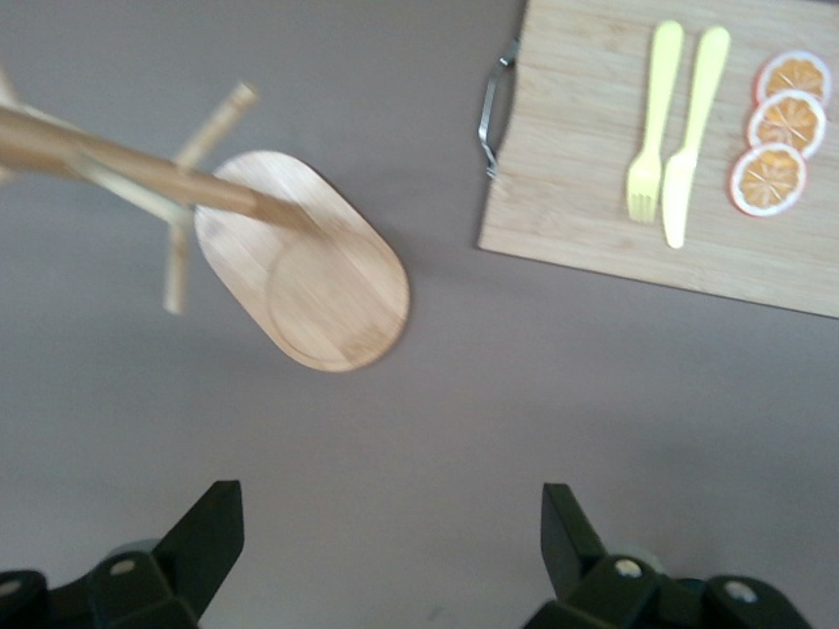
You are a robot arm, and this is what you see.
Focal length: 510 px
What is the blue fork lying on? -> The fork is yellow, on a wooden board.
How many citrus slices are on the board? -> There are three citrus slices on the board.
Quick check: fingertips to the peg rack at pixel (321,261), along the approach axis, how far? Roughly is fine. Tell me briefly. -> 12 in ahead.
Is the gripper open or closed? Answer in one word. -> Open
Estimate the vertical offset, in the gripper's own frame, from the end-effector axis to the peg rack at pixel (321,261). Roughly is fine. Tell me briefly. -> Go 4 in up.
